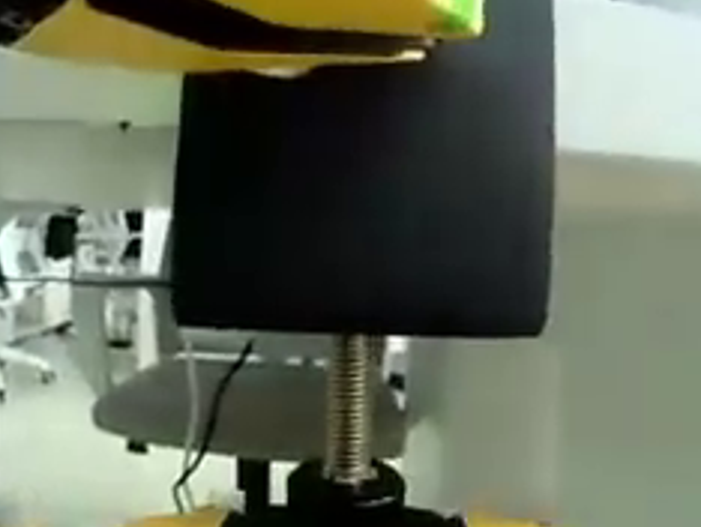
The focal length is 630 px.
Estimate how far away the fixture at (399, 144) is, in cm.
7.9
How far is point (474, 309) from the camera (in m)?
0.076
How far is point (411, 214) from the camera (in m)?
0.076
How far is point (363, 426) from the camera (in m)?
0.091
